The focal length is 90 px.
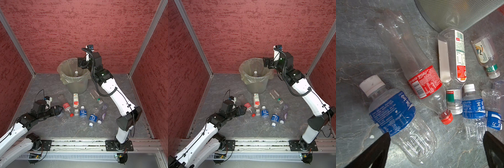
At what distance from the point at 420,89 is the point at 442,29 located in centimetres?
19.6

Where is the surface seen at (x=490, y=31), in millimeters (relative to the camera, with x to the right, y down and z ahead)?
(362, -254, 429)

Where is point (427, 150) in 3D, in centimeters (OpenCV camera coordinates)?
(1.4, 10.7, 16.3)

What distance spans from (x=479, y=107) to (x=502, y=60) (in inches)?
15.57

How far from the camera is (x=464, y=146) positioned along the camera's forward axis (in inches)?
10.58

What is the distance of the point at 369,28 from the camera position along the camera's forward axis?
218 millimetres

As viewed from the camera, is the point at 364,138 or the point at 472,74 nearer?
the point at 364,138

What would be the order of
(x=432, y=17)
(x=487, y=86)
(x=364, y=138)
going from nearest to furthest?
1. (x=364, y=138)
2. (x=432, y=17)
3. (x=487, y=86)

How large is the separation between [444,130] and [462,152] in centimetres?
9.4

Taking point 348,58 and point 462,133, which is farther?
point 462,133

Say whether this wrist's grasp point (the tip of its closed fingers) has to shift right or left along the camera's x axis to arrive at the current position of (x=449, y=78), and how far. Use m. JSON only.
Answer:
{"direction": "right", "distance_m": 0.063}

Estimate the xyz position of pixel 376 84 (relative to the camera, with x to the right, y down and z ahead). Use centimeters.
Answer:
(-6.6, 0.1, 16.5)

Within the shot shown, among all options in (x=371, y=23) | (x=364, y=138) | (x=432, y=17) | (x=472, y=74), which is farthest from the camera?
(x=472, y=74)

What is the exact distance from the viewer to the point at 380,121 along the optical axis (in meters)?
0.152

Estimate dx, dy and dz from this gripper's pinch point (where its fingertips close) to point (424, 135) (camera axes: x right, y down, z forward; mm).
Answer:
(-7, 34, 73)

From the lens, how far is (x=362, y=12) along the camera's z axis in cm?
21.8

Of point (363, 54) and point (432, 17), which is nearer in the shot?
point (363, 54)

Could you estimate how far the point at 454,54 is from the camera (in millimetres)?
220

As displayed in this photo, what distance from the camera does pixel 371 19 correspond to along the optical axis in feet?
0.726

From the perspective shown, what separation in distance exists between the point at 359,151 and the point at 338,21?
21.8 centimetres

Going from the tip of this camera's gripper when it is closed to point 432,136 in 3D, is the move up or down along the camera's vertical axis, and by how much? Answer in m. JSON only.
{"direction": "down", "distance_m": 0.042}

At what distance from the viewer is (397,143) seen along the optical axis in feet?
0.507

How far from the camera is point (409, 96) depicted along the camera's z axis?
23.0cm

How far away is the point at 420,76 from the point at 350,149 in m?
0.162

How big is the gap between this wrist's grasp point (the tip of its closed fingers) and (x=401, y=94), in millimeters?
96

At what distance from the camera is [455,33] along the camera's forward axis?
218mm

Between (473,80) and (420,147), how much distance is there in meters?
0.283
